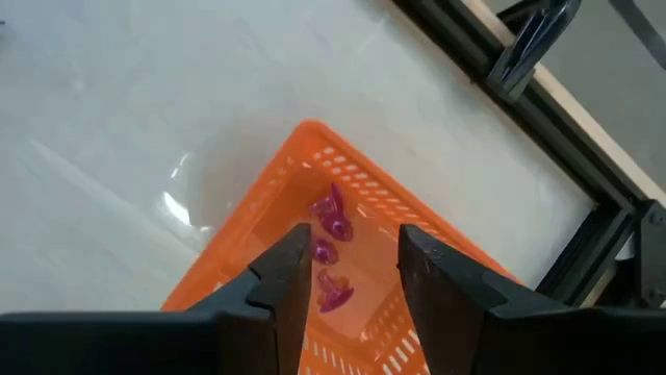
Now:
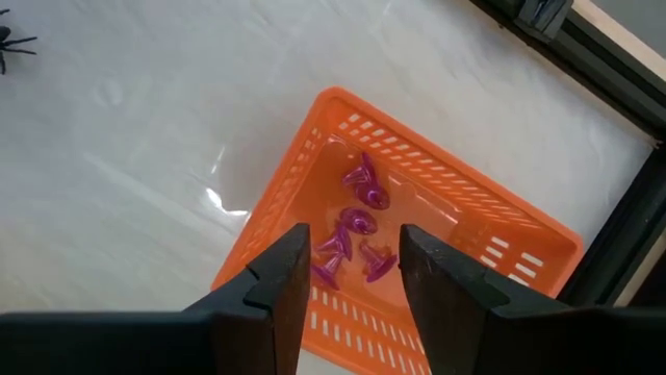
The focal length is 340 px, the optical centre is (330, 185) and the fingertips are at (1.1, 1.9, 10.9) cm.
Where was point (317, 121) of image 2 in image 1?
[293, 149]
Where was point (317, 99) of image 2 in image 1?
[296, 129]
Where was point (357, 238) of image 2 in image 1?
[317, 267]
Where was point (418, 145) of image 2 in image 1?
[387, 184]
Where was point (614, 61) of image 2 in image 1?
[565, 128]
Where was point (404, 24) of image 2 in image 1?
[384, 66]
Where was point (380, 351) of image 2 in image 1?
out of view
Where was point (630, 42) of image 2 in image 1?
[579, 113]
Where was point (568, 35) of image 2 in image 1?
[529, 100]
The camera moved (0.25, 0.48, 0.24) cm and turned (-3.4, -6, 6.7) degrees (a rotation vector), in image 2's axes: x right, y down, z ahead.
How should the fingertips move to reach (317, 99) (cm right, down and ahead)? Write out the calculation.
Same point in image 1: (296, 129)
Lens distortion: small
With the camera's turn undone = (296, 129) rotated by (3.4, 6, -6.7) degrees = (324, 111)
Parallax in y = 111 − 99 = 12 px
Pixels from centre = 111 − 185 = -74 px
Depth = (focal length × move down − pixels from centre × move ahead) ÷ parallax = (340 × 0.48 − (-74) × 0.24) ÷ 12 = (163.2 − (-17.76)) ÷ 12 = 180.96 ÷ 12 = 15.1 cm
Right of the camera = (x − centre x) × depth ÷ focal length = (317 − 330) × 15.1 ÷ 340 = -0.6 cm
Down from the camera = (y − centre y) × depth ÷ focal length = (99 − 185) × 15.1 ÷ 340 = -3.8 cm
Offset = (right, down, depth) − fingertips = (-0.6, -3.8, 15.1) − (1.1, 1.9, 10.9) = (-1.7, -5.7, 4.2) cm
Between the fingers? no
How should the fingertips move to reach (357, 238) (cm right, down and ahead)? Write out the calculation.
Same point in image 1: (317, 267)
Lens distortion: small
With the camera's turn undone = (317, 267) rotated by (3.4, 6, -6.7) degrees = (361, 245)
Parallax in y = 245 − 238 = 7 px, too small to triangulate
Estimated depth ≈ 21.0 cm
Right of the camera = (x − centre x) × depth ÷ focal length = (357 − 330) × 21.0 ÷ 340 = 1.7 cm
Down from the camera = (y − centre y) × depth ÷ focal length = (238 − 185) × 21.0 ÷ 340 = 3.3 cm
Offset = (right, down, depth) − fingertips = (1.7, 3.3, 21.0) − (1.1, 1.9, 10.9) = (0.6, 1.4, 10.1) cm
Between the fingers? no
